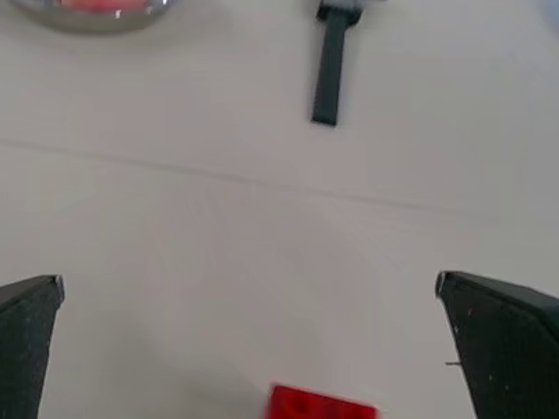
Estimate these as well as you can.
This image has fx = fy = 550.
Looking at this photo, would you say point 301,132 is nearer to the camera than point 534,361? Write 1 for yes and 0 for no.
0

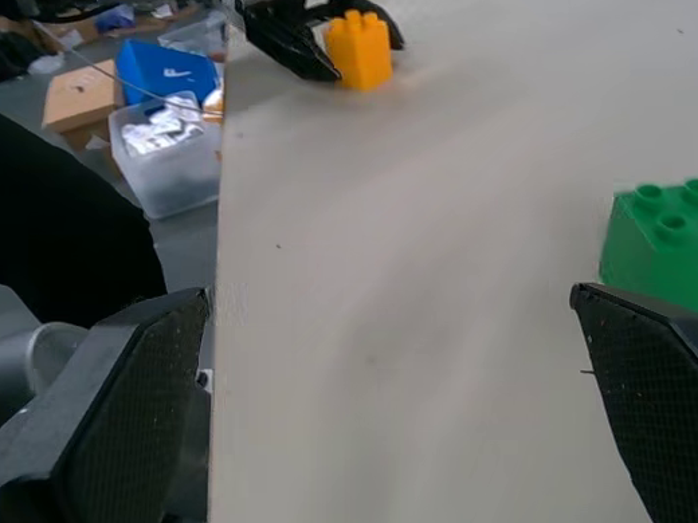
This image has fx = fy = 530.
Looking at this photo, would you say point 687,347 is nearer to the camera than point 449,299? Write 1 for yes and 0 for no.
1

